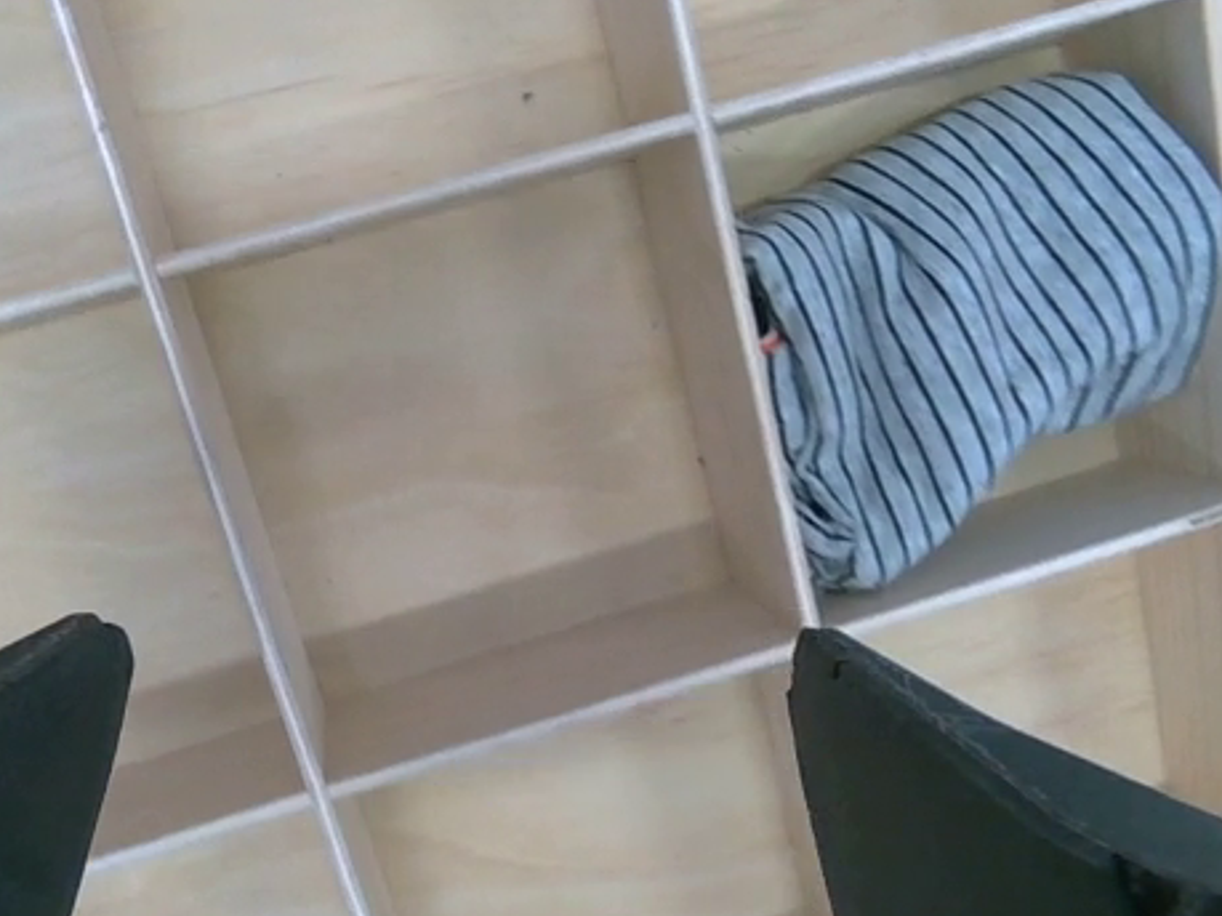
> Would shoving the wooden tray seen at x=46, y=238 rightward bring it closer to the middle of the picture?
Yes
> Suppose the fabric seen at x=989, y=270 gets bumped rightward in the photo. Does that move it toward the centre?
No
